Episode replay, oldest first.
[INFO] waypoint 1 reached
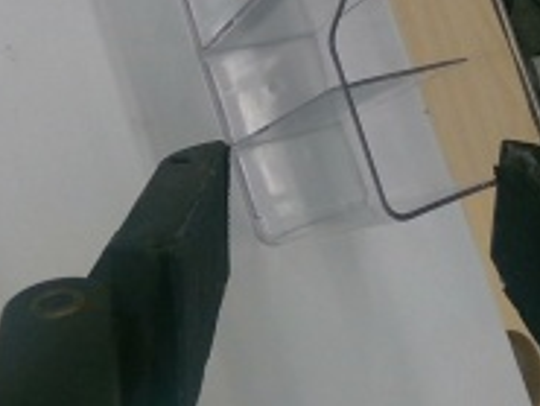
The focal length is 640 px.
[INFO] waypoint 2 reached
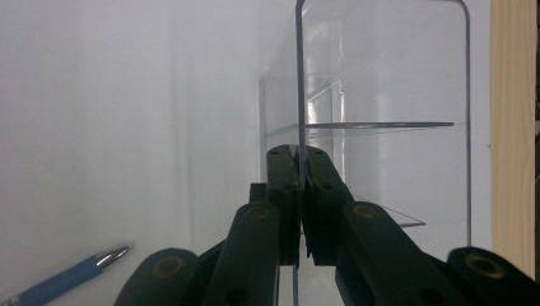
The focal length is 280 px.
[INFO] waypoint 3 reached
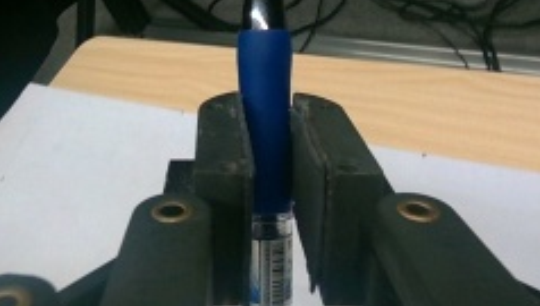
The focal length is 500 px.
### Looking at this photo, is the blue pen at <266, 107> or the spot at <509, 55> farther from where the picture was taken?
The spot at <509, 55>.

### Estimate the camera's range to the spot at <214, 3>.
64.3 inches.

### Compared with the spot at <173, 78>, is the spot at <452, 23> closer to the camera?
No.

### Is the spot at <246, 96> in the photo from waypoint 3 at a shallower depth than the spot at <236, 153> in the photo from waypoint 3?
No.

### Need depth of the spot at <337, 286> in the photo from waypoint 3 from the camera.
3.3 inches.

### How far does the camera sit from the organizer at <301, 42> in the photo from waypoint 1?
8.3 inches.

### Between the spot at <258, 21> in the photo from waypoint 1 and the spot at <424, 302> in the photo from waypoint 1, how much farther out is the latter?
2.4 inches.

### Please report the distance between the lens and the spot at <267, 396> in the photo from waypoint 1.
9.9 inches.

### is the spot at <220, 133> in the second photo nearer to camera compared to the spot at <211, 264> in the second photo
No.

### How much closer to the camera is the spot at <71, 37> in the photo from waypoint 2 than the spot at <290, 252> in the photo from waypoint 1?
4.2 inches.

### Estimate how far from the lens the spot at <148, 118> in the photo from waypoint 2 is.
6.7 inches.

